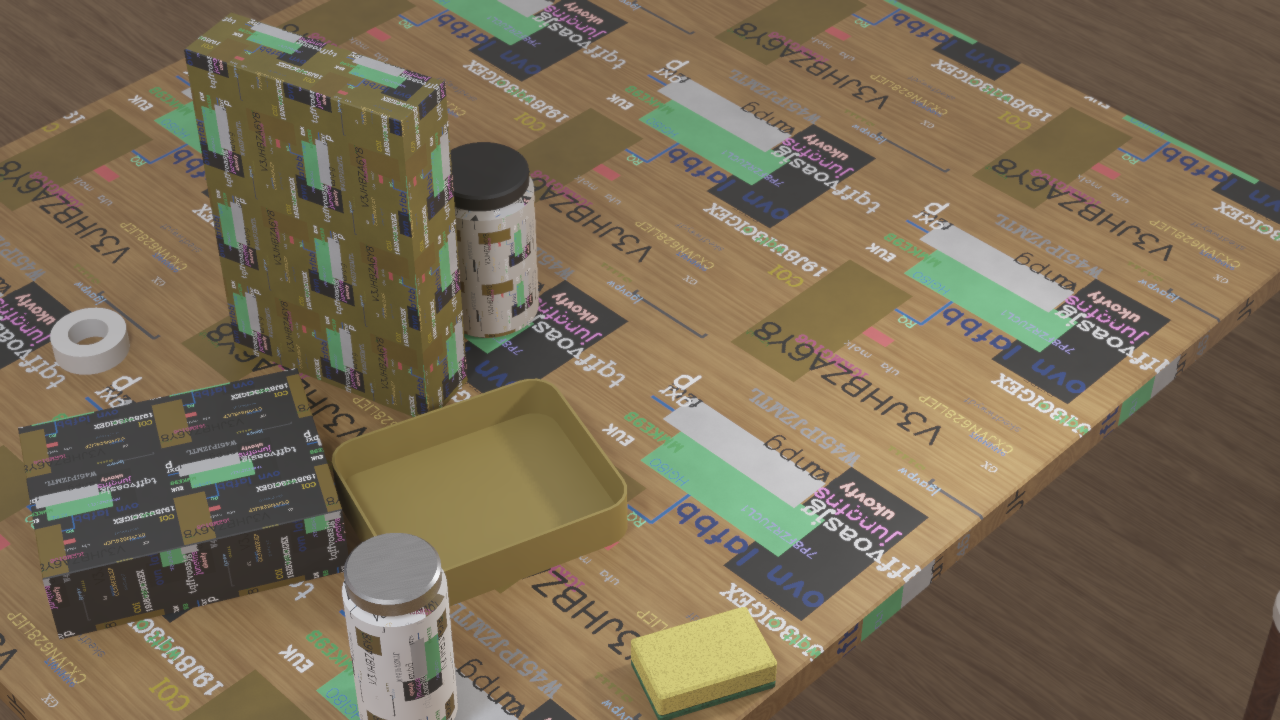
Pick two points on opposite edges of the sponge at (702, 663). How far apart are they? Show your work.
True size ≈ 9.0 cm
Edges: (640, 682), (766, 644)
Size in pixels = sqrt((766 - 640)^2 + (682 - 644)^2) = 132 px
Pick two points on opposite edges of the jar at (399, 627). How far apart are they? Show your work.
True size ≈ 6.5 cm
Edges: (348, 633), (450, 623)
Size in pixels = sqrt((450 - 348)^2 + (633 - 623)^2) = 102 px
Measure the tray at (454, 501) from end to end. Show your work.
True size ≈ 19.2 cm
Edges: (359, 538), (599, 446)
Size in pixels = sqrt((599 - 359)^2 + (538 - 446)^2) = 257 px
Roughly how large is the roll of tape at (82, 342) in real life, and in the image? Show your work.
True size ≈ 5.9 cm
Edges: (53, 350), (126, 332)
Size in pixels = sqrt((126 - 53)^2 + (350 - 332)^2) = 75 px
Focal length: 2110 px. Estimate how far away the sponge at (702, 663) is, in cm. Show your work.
Distance = focal length * true size / size in pixels = 2110 * 9.0 / 132 = 143.9 cm
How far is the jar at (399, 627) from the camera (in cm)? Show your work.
Distance = focal length * true size / size in pixels = 2110 * 6.5 / 102 = 134.5 cm
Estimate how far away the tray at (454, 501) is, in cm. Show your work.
Distance = focal length * true size / size in pixels = 2110 * 19.2 / 257 = 157.6 cm
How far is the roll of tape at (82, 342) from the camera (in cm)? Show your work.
Distance = focal length * true size / size in pixels = 2110 * 5.9 / 75 = 166.0 cm
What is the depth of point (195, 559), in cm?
145.9
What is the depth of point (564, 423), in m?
1.611
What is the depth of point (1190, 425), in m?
2.997
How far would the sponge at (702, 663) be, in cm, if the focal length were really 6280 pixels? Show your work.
Distance = focal length * true size / size in pixels = 6280 * 9.0 / 132 = 428.2 cm
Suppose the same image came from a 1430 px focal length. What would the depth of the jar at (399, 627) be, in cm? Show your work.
Distance = focal length * true size / size in pixels = 1430 * 6.5 / 102 = 91.1 cm
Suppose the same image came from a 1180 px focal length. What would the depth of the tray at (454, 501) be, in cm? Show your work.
Distance = focal length * true size / size in pixels = 1180 * 19.2 / 257 = 88.2 cm
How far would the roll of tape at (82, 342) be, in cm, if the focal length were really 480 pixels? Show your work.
Distance = focal length * true size / size in pixels = 480 * 5.9 / 75 = 37.8 cm
